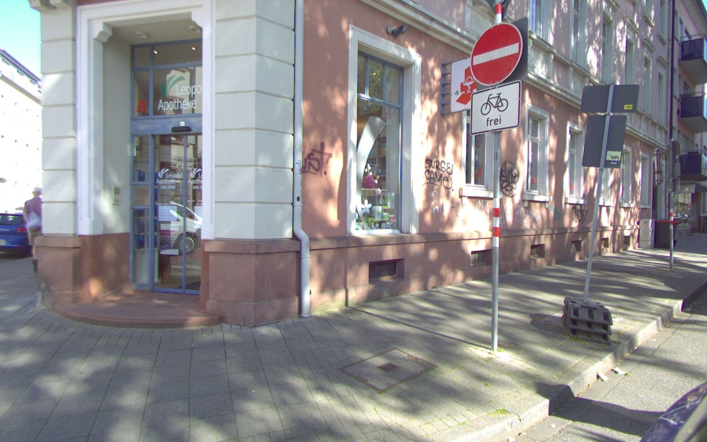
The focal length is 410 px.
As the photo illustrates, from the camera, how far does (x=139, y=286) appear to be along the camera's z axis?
581 centimetres

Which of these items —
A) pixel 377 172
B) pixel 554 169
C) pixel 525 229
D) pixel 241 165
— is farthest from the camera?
pixel 554 169

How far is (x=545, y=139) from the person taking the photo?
33.0ft

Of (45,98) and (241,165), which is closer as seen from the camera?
(241,165)

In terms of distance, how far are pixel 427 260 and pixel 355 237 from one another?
66.4 inches

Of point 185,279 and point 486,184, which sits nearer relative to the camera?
point 185,279

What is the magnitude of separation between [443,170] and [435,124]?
757 millimetres

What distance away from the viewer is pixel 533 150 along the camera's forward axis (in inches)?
384

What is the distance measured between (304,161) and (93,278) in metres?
3.08

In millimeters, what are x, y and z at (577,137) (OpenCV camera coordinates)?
(6405, -2299, 11754)

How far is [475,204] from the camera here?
7787mm

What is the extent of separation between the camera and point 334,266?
5.35 meters

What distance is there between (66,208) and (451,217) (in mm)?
5783

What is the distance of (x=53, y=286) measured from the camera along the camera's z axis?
5168 millimetres

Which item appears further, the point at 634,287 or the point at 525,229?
the point at 525,229

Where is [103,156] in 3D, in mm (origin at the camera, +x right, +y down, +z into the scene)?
(-3297, -817, 5319)

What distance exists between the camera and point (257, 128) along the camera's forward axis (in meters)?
4.53

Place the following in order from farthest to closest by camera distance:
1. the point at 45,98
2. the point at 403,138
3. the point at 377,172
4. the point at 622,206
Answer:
the point at 622,206, the point at 377,172, the point at 403,138, the point at 45,98

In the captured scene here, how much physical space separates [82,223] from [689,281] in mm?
11087

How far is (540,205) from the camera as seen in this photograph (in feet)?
31.8

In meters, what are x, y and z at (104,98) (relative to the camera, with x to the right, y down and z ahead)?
(-3.30, -1.56, 5.33)

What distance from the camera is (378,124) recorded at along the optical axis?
6.26 meters

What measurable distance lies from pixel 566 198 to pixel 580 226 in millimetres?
1005
